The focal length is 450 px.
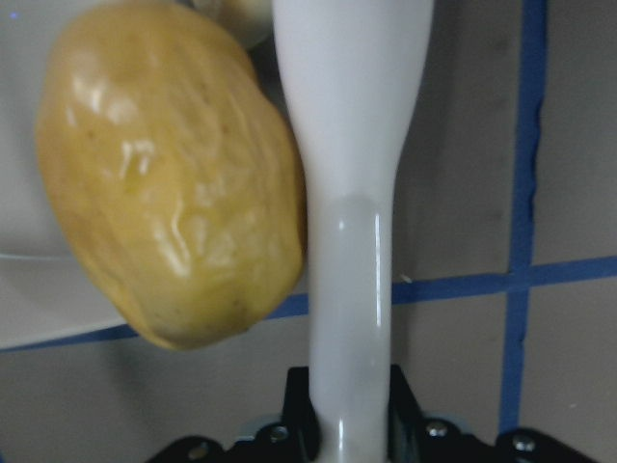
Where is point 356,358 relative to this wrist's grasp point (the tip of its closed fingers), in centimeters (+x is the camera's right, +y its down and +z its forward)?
(0.0, -2.4, -3.9)

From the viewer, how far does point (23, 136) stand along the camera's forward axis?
5.83 inches

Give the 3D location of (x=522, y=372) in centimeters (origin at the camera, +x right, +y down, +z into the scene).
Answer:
(9.7, 6.4, 20.4)

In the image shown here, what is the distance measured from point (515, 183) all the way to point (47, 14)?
170 millimetres

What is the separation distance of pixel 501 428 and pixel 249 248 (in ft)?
0.577

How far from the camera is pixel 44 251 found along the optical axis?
6.32 inches

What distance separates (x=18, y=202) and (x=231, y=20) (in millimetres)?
96

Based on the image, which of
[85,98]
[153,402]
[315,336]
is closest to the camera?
[85,98]

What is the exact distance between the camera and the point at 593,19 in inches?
5.96

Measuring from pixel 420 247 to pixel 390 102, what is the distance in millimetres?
78

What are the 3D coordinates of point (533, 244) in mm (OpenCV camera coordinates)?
(90, 5, 181)

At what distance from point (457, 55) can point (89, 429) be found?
0.705 feet

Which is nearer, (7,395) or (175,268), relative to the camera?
(175,268)

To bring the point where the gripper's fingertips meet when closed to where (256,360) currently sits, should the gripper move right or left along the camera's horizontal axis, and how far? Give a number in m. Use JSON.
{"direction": "left", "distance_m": 0.035}

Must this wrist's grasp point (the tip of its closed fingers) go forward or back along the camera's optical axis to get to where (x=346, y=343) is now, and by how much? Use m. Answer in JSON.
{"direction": "back", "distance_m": 0.040}

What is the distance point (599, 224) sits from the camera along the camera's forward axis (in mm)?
179

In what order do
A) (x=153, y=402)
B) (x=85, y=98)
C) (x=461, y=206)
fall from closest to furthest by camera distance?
(x=85, y=98) < (x=461, y=206) < (x=153, y=402)

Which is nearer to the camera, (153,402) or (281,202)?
(281,202)

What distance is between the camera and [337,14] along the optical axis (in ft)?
0.347

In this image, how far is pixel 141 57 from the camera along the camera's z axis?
0.324 feet

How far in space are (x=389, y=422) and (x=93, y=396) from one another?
131 mm

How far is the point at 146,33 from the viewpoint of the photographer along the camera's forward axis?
100 millimetres

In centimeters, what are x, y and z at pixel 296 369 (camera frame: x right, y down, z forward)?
(-0.5, 4.8, 15.6)

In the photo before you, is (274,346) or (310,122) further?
(274,346)

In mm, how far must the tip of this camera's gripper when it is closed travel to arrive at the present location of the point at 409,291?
50

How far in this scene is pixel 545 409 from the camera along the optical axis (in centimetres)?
21.3

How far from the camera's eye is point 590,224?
0.179 metres
